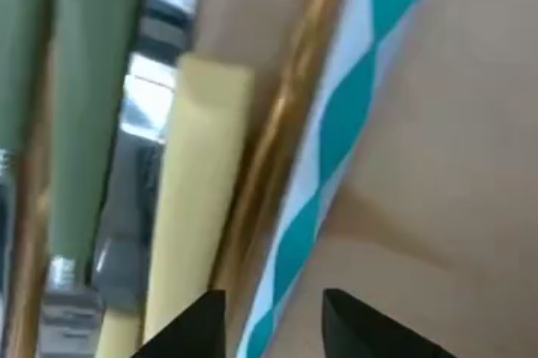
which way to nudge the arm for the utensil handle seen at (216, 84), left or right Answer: Left
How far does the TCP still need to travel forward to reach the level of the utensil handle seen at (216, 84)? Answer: ~15 millimeters
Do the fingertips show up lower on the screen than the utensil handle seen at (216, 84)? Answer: Yes
